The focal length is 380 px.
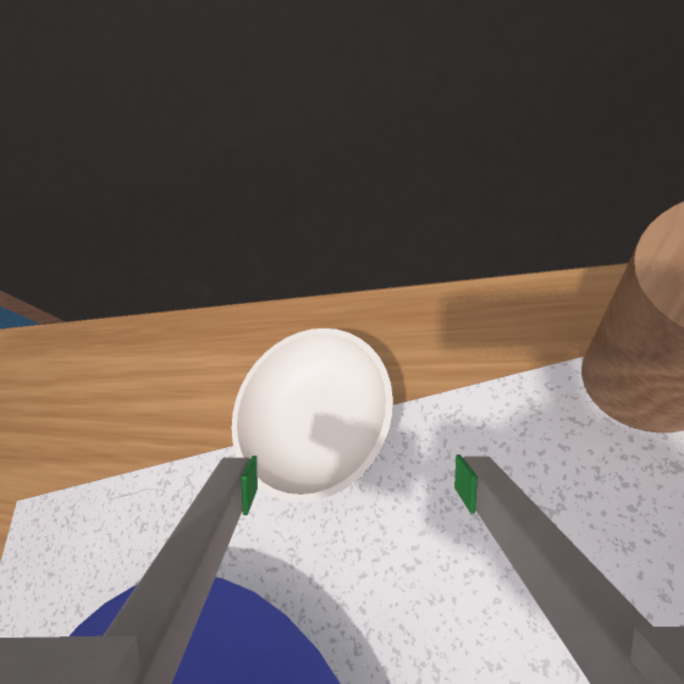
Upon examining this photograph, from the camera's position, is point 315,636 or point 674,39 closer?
point 315,636

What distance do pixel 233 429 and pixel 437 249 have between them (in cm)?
45.5

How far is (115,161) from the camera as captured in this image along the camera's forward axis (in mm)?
471

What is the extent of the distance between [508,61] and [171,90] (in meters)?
0.320

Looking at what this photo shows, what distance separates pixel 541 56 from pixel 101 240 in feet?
2.140

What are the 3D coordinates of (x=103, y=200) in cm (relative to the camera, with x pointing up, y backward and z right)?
(20.3, -54.0, -34.3)

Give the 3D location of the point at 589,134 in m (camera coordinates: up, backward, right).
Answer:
(0.205, -0.371, 0.245)

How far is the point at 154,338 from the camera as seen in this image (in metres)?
0.266

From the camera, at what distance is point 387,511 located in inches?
6.38

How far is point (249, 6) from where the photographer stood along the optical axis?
1.006 feet

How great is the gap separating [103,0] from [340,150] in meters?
0.236

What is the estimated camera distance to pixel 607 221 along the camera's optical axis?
46.9 cm

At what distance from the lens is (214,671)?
15.4cm

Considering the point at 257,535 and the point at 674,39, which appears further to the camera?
the point at 674,39

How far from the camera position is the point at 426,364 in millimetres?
186

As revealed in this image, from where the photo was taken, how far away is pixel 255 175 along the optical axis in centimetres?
46.5

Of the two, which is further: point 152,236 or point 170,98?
point 152,236

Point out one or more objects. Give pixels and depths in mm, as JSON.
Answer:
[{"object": "bowl", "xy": [313, 414], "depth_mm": 190}]
